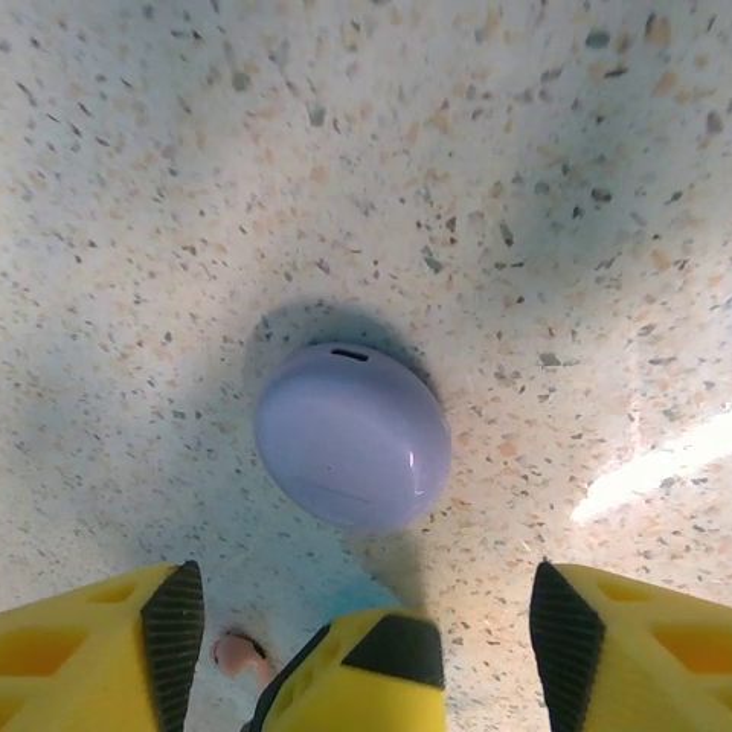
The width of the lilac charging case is 47 millimetres.
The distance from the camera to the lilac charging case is 130 millimetres.
